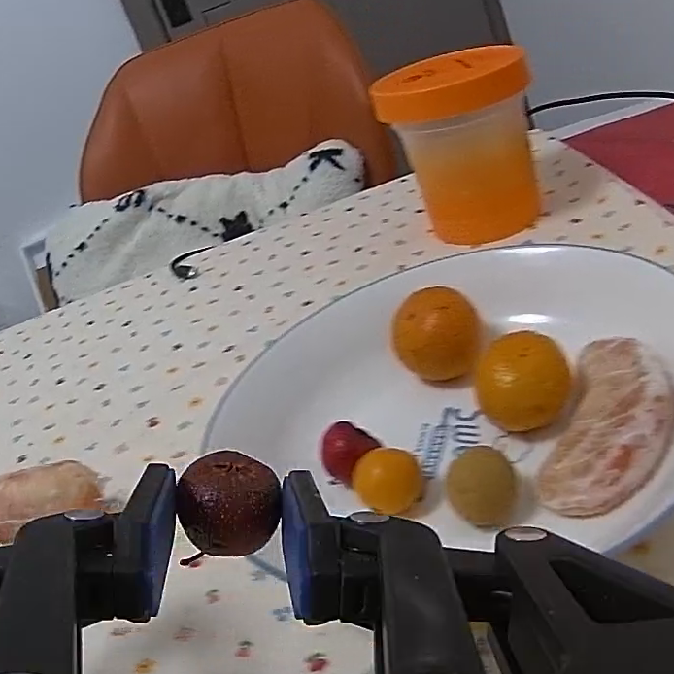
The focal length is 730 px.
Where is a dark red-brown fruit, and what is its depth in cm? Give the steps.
Location: (225, 494)
Opposite edges: (228, 451), (228, 556)
Span in pixels = 556 - 451 = 105 px
True span ~ 2.0 cm
Depth = focal length * true span / span in pixels = 730 * 2.0 / 105 = 13.9 cm
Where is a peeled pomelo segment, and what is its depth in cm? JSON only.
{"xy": [620, 433], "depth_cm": 21.2}
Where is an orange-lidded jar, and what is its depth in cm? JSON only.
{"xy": [457, 109], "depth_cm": 38.5}
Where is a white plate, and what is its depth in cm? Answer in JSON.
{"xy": [334, 367], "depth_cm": 33.0}
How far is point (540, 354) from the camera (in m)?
0.250
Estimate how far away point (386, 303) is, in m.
0.342
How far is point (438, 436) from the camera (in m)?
0.285
